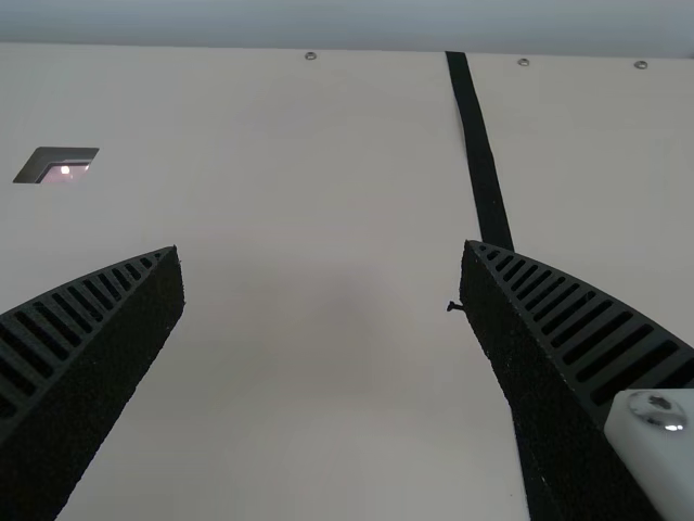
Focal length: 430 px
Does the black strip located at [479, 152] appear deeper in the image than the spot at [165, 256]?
yes

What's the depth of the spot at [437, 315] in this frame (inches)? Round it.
approx. 12 inches

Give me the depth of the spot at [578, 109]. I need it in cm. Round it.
approx. 45 centimeters

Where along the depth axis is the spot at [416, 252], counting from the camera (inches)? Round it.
approx. 13 inches

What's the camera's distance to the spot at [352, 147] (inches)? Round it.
approx. 16 inches

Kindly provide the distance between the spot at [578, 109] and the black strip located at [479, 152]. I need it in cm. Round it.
approx. 14 centimeters

